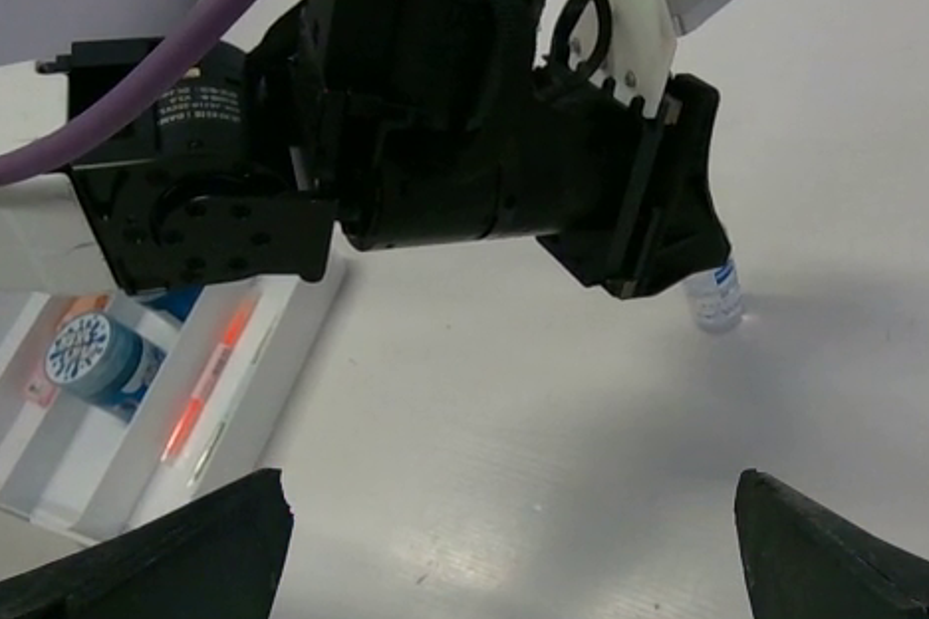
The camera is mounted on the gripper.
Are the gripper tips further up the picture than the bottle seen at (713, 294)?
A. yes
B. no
B

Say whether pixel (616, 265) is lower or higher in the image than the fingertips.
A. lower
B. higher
B

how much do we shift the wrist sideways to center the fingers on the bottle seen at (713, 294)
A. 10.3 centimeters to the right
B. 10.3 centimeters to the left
A

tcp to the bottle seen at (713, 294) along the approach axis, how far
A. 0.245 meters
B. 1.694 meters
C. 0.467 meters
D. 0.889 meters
A

